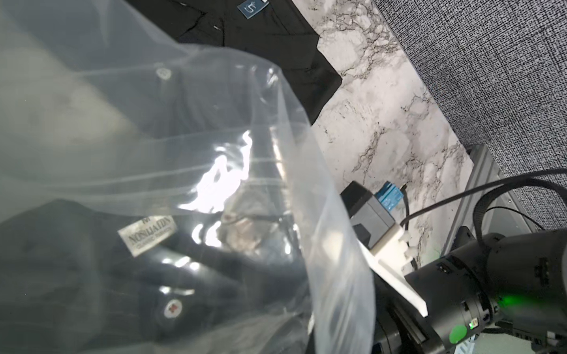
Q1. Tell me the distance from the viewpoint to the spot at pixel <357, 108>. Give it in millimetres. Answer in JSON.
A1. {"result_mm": 376}

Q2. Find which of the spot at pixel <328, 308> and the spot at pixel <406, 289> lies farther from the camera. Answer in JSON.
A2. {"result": "spot at pixel <406, 289>"}

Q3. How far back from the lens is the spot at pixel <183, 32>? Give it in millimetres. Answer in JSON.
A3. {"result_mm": 272}

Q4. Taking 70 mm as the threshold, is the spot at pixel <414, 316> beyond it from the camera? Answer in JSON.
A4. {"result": true}

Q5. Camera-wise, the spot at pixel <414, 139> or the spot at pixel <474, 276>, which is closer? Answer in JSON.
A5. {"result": "spot at pixel <474, 276>"}

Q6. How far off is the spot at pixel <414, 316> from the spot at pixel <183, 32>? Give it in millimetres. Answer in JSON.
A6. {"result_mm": 300}

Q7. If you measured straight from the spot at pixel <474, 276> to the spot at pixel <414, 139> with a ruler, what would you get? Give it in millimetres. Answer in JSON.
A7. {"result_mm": 297}

